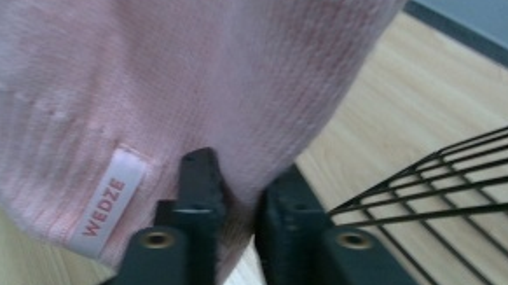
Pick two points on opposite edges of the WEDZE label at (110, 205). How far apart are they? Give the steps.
Real size ≈ 1.2 cm
Opposite edges: (93, 196), (122, 212)
Apparent size = √((122 - 93)² + (212 - 196)²) = 33 px
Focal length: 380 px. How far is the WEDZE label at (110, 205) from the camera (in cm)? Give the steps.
Depth = focal length · real size / apparent size = 380 · 1.2 / 33 = 13.8 cm
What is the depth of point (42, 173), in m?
0.134
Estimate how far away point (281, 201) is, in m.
0.081
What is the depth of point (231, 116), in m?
0.093
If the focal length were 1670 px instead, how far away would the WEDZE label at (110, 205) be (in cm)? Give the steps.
Depth = focal length · real size / apparent size = 1670 · 1.2 / 33 = 60.7 cm
